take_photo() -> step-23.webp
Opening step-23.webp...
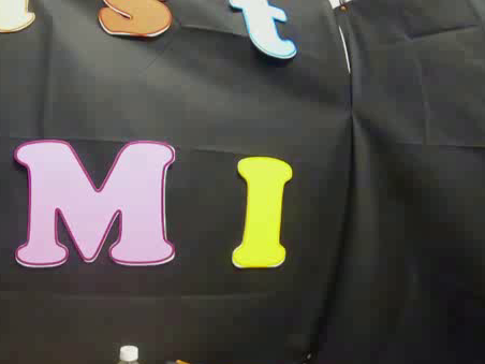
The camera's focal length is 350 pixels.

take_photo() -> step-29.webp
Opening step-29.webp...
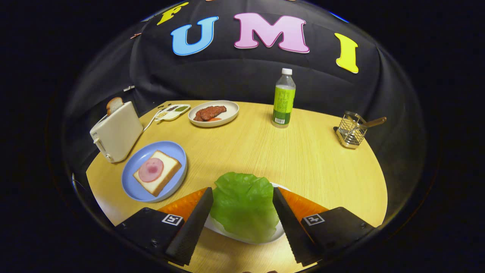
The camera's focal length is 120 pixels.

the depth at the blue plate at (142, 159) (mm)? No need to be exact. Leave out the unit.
256
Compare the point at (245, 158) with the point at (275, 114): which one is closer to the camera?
point at (245, 158)
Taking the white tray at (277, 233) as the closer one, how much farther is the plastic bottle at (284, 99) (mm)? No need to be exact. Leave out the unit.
193
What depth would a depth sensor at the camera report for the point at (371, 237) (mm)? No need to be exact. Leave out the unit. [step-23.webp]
1011
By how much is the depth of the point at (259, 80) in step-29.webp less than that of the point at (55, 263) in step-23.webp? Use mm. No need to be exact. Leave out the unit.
115
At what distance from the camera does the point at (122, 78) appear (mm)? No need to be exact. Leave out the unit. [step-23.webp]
796
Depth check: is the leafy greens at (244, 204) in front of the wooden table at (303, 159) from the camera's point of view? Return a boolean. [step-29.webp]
true
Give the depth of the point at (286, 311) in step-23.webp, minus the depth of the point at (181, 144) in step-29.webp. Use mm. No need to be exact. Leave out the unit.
592
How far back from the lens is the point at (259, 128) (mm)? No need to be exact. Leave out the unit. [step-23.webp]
946
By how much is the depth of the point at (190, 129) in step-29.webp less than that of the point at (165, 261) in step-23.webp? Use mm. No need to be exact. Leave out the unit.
371
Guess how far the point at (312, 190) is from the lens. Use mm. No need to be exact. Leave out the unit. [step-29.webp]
213
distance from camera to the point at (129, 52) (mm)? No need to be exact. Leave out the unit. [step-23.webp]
817
